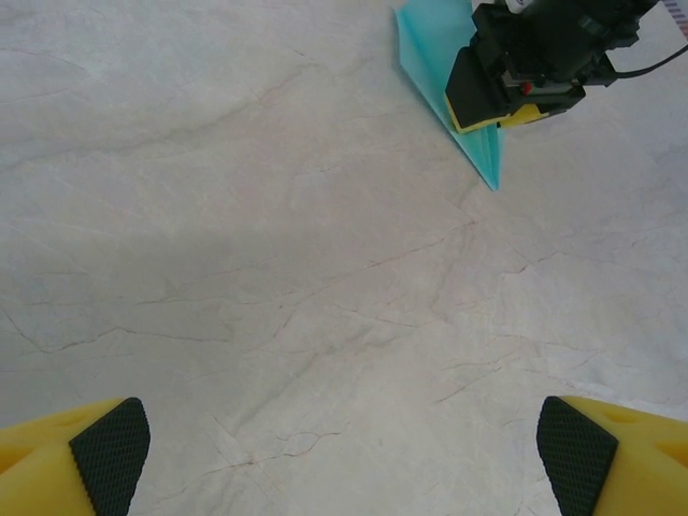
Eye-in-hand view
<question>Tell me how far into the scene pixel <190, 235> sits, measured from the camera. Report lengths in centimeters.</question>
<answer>Somewhere near 26.3 cm.</answer>
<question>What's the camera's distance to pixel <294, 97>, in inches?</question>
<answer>Looks like 13.0 in.</answer>
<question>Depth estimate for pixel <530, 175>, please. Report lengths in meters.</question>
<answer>That's 0.381 m.</answer>
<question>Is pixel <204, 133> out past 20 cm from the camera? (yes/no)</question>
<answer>Yes</answer>
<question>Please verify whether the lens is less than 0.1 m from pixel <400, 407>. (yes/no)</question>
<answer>No</answer>
